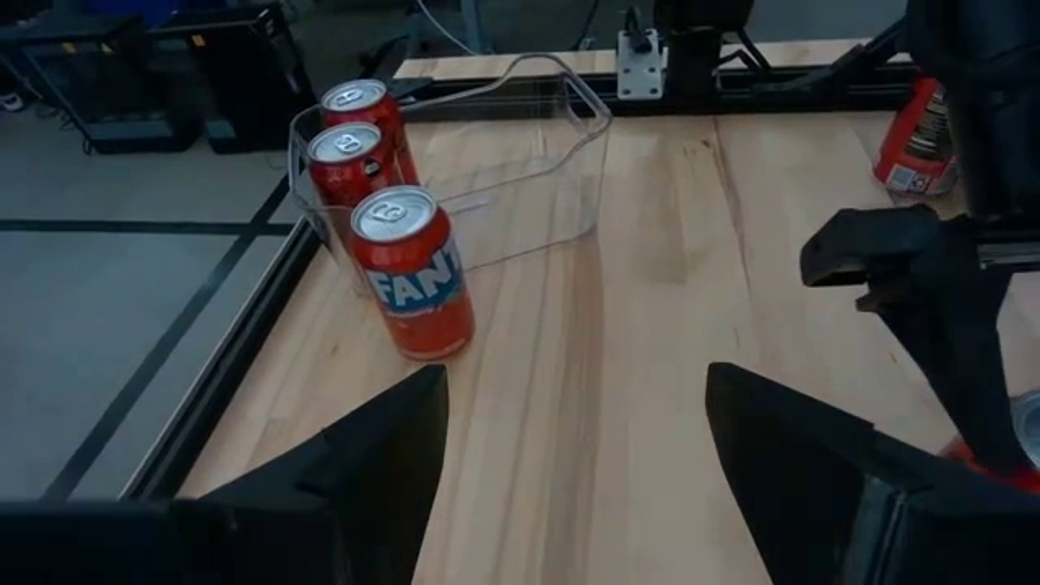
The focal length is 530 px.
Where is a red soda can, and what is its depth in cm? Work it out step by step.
Pixel: (351, 168)
Edge pixels: (314, 181), (387, 145)
Size in pixels = sqrt((387 - 314)^2 + (181 - 145)^2) = 81 px
Real size: about 5.9 cm
Depth = focal length * real size / size in pixels = 530 * 5.9 / 81 = 38.6 cm
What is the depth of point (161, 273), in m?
1.897
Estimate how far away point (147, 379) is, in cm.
156.3
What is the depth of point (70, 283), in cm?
191.6
